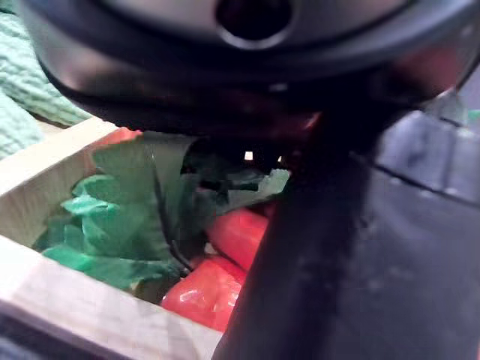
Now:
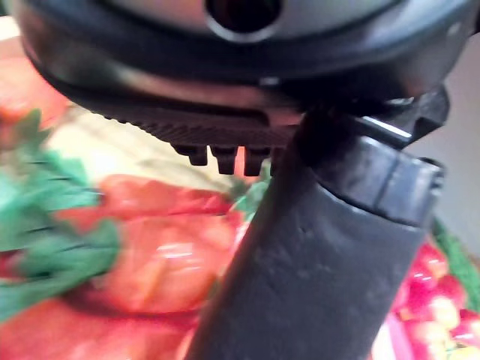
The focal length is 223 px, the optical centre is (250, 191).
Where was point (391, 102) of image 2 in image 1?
moved
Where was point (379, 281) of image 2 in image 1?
moved
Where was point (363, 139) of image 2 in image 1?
moved
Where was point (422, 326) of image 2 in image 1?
out of view
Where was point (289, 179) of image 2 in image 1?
on the gripper
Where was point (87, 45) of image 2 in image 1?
on the gripper
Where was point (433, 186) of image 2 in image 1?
out of view
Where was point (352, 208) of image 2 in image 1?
moved
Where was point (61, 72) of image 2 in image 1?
on the gripper
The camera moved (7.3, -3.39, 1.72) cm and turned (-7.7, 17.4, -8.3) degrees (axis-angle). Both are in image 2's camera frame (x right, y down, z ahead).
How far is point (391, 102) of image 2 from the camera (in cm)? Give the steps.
Match in image 1: it moved, so can't triangulate
Depth ≈ 4.9 cm
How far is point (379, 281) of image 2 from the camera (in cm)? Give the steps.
Match in image 1: it moved, so can't triangulate
Depth ≈ 4.4 cm
